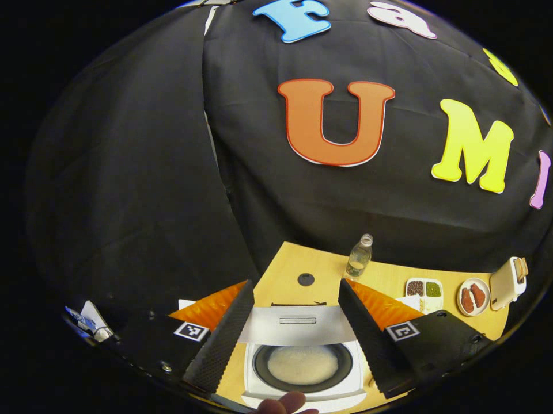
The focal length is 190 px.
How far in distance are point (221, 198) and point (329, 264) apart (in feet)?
1.537

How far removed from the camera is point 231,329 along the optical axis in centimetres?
8.8

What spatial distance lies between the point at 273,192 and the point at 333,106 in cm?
37.0

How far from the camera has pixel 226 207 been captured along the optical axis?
68.9cm

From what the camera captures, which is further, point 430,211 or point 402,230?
point 402,230

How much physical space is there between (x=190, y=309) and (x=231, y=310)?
3.0 cm

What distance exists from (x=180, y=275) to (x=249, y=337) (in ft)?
2.186

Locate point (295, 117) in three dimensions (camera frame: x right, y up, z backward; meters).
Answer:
(0.046, 0.292, -0.465)

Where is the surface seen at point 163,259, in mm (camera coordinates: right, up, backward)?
(-432, -214, -569)

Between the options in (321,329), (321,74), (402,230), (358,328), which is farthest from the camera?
(402,230)

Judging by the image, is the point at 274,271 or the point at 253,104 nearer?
the point at 253,104

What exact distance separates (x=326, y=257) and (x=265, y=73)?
714 millimetres

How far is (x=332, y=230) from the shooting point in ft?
2.032

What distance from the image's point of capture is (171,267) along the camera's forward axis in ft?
1.973

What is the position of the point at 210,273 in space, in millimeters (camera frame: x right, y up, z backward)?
(-306, -336, -741)

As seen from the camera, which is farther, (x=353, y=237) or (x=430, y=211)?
(x=353, y=237)

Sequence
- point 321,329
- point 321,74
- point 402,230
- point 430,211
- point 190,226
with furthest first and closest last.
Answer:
point 190,226 > point 402,230 > point 430,211 > point 321,74 > point 321,329

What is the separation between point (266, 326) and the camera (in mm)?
127

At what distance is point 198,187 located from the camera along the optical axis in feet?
1.932

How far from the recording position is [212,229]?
2.226 ft

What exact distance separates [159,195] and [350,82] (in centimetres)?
66.8

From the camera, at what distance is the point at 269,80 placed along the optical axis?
1.375 feet

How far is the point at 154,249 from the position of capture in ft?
1.757
